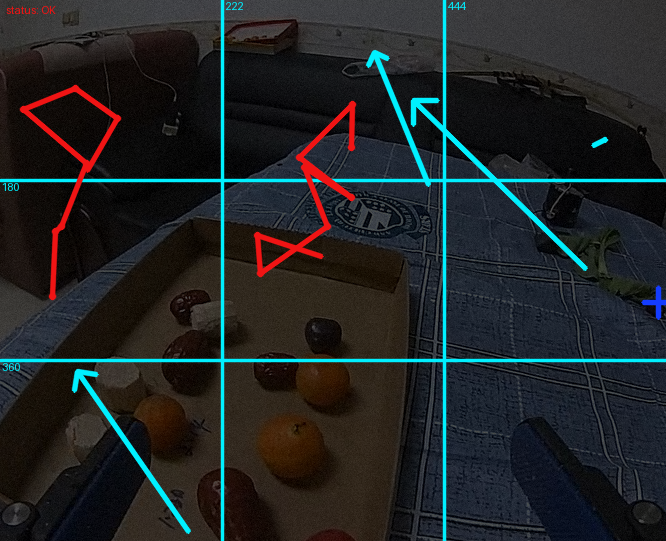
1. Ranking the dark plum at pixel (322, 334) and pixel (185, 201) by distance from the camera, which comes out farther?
pixel (185, 201)
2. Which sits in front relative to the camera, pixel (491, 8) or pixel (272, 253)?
pixel (272, 253)
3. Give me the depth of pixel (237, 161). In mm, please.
1540
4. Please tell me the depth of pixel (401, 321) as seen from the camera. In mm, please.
311
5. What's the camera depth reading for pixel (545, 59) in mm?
1338
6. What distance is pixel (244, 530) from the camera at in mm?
166
